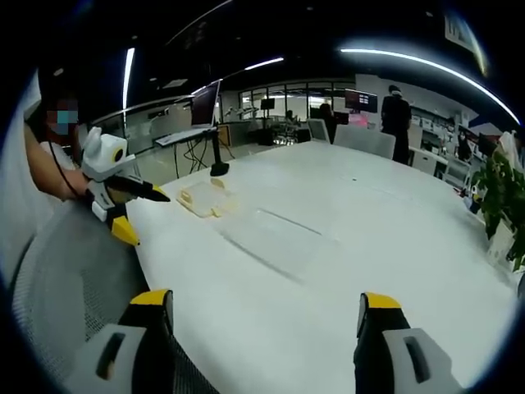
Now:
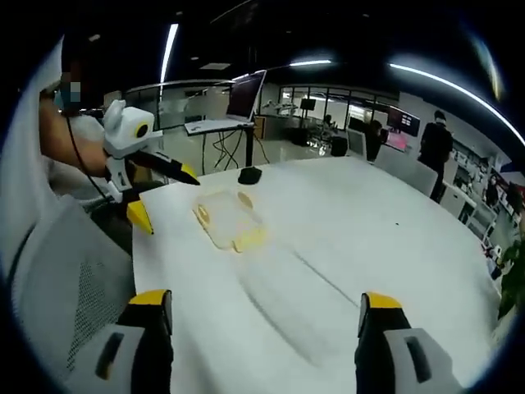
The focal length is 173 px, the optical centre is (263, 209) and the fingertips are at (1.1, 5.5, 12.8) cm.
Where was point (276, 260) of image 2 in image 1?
[249, 216]
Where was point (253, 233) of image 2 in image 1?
[229, 203]
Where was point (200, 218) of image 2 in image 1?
[183, 202]
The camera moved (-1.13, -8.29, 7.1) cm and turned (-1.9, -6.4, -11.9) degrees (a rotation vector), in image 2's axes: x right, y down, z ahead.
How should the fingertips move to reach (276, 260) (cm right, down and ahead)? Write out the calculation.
Same point in image 1: (249, 216)
Lens distortion: small
With the camera's turn undone = (249, 216) rotated by (1.9, 6.4, 11.9) degrees = (268, 209)
Parallax in y = 209 − 260 = -51 px
Pixels from centre = 209 − 209 = 0 px
Depth = (focal length × move down − pixels from centre × move ahead) / parallax = (173 × (-8.29) − 0 × 7.1) / (-51) = (-1434.17 − 0) / (-51) = -1434.17 / (-51) = 28.1 cm
Right of the camera ≈ 2.3 cm
Down from the camera ≈ 8.6 cm
Offset = (right, down, depth) − fingertips = (2.3, 8.6, 28.1) − (1.1, 5.5, 12.8) = (1.2, 3.1, 15.3) cm
If I closed now, would that point be between the fingertips? no
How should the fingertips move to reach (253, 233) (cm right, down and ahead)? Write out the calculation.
Same point in image 1: (229, 203)
Lens distortion: small
With the camera's turn undone = (229, 203) rotated by (1.9, 6.4, 11.9) degrees = (251, 193)
Parallax in y = 193 − 233 = -40 px
Pixels from centre = 193 − 209 = -16 px
Depth = (focal length × move down − pixels from centre × move ahead) / parallax = (173 × (-8.29) − (-16) × 7.1) / (-40) = (-1434.17 − (-113.6)) / (-40) = -1320.57 / (-40) = 33.0 cm
Right of the camera = (x − centre x) × depth / focal length = (253 − 263) × 33.0 / 173 = -1.9 cm
Down from the camera = (y − centre y) × depth / focal length = (233 − 209) × 33.0 / 173 = 4.6 cm
Offset = (right, down, depth) − fingertips = (-1.9, 4.6, 33.0) − (1.1, 5.5, 12.8) = (-3.0, -0.9, 20.2) cm
If I closed now, would that point be between the fingertips? no
